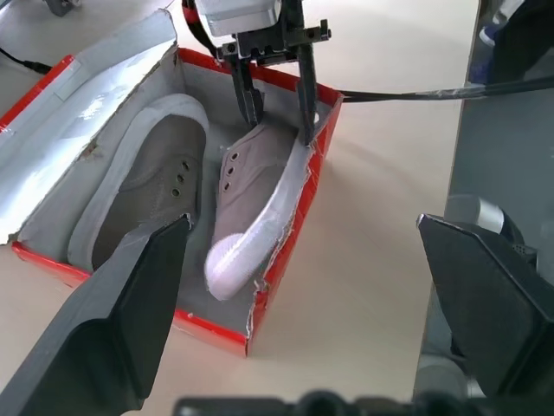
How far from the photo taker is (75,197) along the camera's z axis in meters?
0.22

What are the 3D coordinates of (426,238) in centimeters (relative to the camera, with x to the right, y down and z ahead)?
(4.4, 0.9, 10.1)

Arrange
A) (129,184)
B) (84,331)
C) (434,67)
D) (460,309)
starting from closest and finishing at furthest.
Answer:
(84,331) < (460,309) < (129,184) < (434,67)

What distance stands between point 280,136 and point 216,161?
0.240 feet

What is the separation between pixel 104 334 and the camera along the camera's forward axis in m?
0.06

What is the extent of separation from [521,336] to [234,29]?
0.20 m

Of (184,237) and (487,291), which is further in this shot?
(184,237)

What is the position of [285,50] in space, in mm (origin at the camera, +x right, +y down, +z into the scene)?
(5, -106, 224)

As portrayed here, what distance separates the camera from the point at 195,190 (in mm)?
262

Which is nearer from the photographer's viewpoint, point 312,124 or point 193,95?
point 312,124

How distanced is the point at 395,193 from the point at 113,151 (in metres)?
0.24

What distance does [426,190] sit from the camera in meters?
0.33

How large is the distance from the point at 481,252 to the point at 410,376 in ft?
0.70

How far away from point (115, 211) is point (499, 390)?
0.754ft

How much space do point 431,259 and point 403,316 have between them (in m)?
0.19

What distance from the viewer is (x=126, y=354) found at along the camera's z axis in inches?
2.57

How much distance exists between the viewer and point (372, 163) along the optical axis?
1.111ft

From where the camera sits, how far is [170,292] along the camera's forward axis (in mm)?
85

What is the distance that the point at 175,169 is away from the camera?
0.25 m

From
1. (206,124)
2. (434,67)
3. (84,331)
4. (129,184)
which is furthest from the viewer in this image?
(434,67)

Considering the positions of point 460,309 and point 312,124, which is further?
point 312,124

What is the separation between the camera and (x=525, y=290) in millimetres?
63

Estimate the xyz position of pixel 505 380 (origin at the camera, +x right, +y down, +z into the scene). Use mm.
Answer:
(45, 34, 66)
